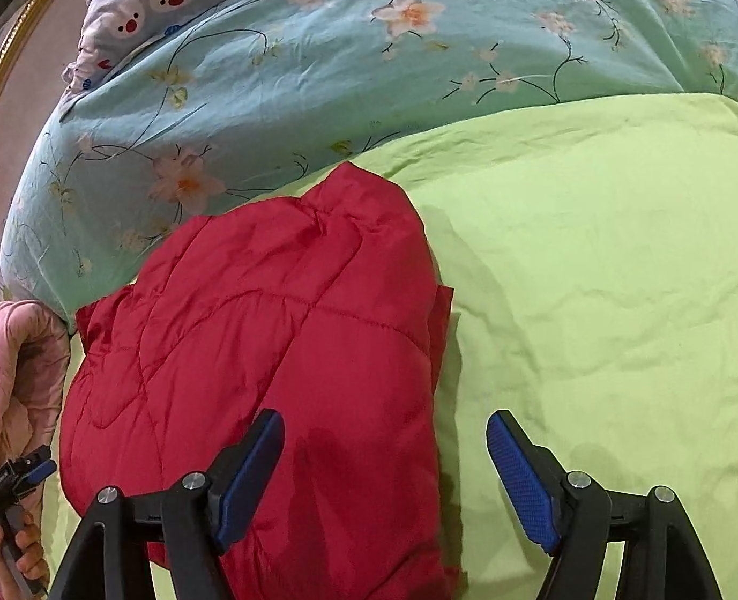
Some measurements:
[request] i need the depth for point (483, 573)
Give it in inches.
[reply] 4.3
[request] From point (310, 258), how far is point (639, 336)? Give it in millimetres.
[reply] 200
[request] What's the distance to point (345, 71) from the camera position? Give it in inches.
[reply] 11.1
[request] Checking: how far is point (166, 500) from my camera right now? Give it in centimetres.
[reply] 5.9
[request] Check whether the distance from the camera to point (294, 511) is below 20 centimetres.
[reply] Yes
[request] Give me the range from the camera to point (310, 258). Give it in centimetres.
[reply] 19.5
